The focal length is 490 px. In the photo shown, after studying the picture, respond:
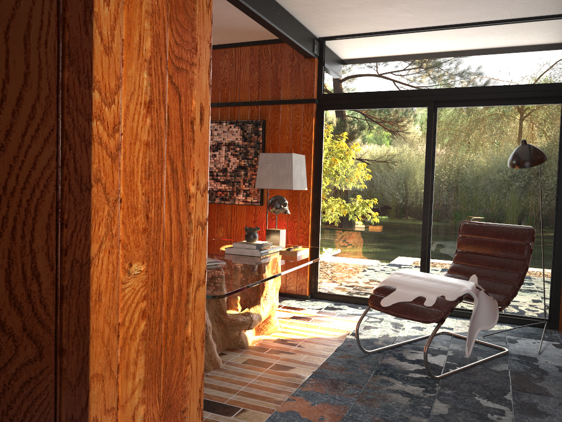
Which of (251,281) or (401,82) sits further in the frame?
(401,82)

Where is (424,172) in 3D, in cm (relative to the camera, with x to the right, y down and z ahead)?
(130, -35, 442)

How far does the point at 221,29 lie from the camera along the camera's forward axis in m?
4.62

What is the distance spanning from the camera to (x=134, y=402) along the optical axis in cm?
85

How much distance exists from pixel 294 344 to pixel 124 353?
8.99 ft

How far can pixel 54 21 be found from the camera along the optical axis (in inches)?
25.8

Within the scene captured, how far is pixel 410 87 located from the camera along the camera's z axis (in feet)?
14.6

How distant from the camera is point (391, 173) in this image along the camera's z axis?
14.9 ft

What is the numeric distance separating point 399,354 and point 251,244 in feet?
4.13

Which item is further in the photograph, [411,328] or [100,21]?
[411,328]

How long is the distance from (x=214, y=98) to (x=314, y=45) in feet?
3.99

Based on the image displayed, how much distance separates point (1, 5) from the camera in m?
0.59

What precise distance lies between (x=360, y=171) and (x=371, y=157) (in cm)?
16

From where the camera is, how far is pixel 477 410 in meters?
2.50

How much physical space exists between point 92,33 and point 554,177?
420cm

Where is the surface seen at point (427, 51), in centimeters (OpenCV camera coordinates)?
(132, -143, 438)

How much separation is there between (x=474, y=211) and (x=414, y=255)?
0.65m

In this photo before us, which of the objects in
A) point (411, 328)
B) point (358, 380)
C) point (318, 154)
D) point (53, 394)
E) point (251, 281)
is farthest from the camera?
point (318, 154)

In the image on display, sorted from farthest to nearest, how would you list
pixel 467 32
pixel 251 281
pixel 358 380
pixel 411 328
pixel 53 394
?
pixel 467 32, pixel 411 328, pixel 358 380, pixel 251 281, pixel 53 394

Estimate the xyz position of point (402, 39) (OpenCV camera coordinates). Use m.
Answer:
(1.11, -1.57, 4.46)

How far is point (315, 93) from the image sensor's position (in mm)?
4761

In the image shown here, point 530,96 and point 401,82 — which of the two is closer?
point 530,96

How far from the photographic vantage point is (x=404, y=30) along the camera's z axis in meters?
4.43
